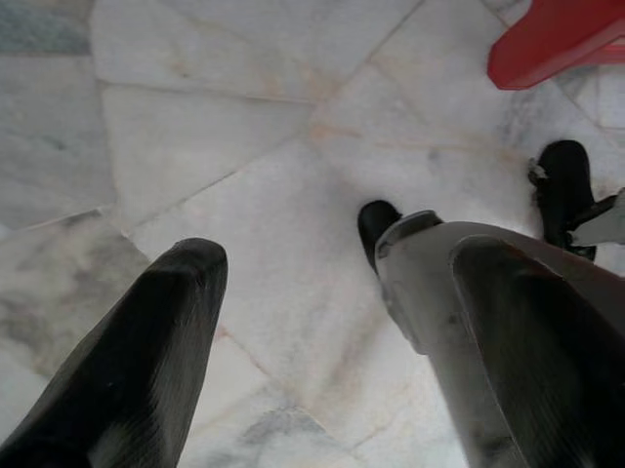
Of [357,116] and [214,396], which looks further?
[214,396]

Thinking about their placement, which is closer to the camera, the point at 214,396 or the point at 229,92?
the point at 229,92

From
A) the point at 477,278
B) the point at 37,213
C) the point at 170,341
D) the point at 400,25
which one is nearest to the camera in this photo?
the point at 170,341

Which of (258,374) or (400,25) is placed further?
(258,374)

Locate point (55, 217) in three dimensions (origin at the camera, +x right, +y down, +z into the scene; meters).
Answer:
(-0.421, -0.028, 0.635)

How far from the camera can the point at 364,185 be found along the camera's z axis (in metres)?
0.605

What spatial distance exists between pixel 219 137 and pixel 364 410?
19.48 inches

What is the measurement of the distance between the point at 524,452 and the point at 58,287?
2.447 ft

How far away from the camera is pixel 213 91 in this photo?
0.594 meters

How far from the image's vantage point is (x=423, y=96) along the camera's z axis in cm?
58.5

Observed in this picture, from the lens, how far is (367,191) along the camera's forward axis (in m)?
0.606

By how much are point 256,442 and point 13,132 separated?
63.9 centimetres

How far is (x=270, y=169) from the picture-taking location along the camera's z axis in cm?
60.7

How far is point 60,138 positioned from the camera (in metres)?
0.617

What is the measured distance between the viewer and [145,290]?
2.74 inches

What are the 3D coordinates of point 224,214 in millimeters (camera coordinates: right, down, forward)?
(-144, -33, 619)

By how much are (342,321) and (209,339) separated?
1.816ft

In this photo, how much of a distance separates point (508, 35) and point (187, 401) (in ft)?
1.989

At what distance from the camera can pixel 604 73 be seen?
0.569 metres

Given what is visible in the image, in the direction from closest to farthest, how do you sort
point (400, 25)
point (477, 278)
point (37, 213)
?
point (477, 278) → point (400, 25) → point (37, 213)

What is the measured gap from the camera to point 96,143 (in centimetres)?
61.4

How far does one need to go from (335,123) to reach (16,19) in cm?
50.6

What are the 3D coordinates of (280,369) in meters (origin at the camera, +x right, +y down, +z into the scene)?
(-0.058, 0.219, 0.647)
